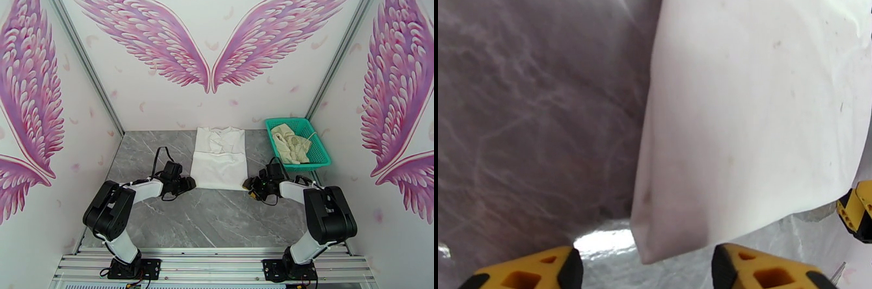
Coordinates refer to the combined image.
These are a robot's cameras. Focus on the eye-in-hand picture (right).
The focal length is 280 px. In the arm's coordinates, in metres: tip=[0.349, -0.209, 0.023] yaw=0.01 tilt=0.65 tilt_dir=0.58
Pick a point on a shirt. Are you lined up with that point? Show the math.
Shirt: pixel (759, 87)
Going straight down, the gripper lands at: (654, 256)
Error right in the image ≈ 0.051 m
Error up in the image ≈ 0.059 m
Image right, in the arm's axes = (cos(yaw), sin(yaw)) = (cos(0.01), sin(0.01)) = (1.000, 0.010)
Image up, in the arm's axes = (-sin(yaw), cos(yaw)) = (-0.010, 1.000)
Move = error right · image right + error up · image up = 0.051 · (1.000, 0.010) + 0.059 · (-0.010, 1.000) = (0.050, 0.060) m
Target = tip + move = (0.349, -0.209) + (0.050, 0.060) = (0.399, -0.149) m
Length of the move = √(0.050² + 0.060²) = 0.078 m
Lined up (within 0.02 m)? 0.078 ≥ 0.02, so no
